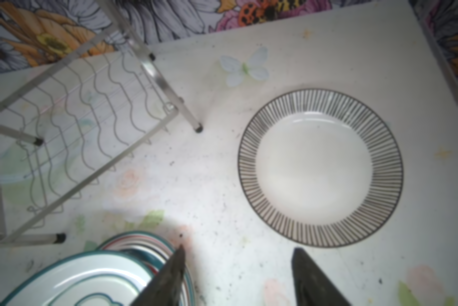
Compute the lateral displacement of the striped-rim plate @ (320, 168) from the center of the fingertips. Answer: right 4.9 inches
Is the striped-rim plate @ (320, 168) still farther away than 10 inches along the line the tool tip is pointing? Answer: nope
